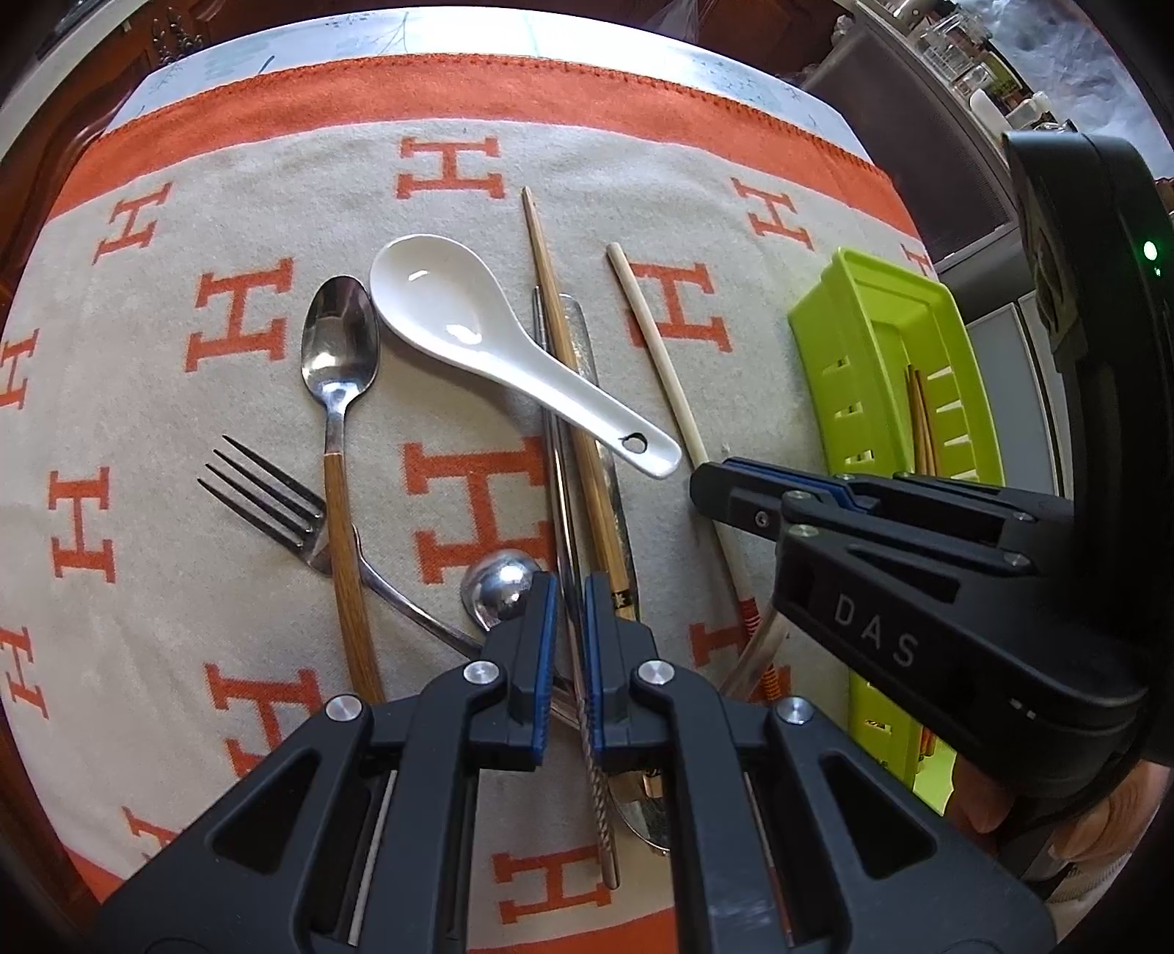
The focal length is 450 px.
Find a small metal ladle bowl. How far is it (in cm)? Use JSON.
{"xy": [500, 588], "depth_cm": 13.5}
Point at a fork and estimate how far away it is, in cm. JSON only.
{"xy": [272, 500], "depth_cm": 12.2}
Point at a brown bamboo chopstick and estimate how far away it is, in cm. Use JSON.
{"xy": [558, 328], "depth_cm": 15.3}
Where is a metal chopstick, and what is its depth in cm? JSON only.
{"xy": [562, 514], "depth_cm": 14.4}
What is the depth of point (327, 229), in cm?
14.3
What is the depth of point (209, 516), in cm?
11.4
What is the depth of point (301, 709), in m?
0.11
